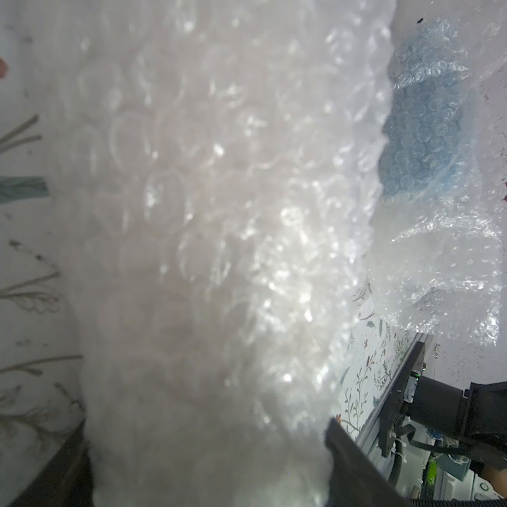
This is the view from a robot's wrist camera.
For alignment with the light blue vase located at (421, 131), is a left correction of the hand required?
no
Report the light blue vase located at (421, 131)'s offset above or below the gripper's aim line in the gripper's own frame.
Move 2.6 inches up.
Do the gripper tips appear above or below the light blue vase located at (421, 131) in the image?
The gripper tips appear below the light blue vase located at (421, 131) in the image.
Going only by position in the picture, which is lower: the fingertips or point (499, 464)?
Point (499, 464) is lower in the picture.
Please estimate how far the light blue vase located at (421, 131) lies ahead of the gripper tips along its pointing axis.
6.5 inches ahead.
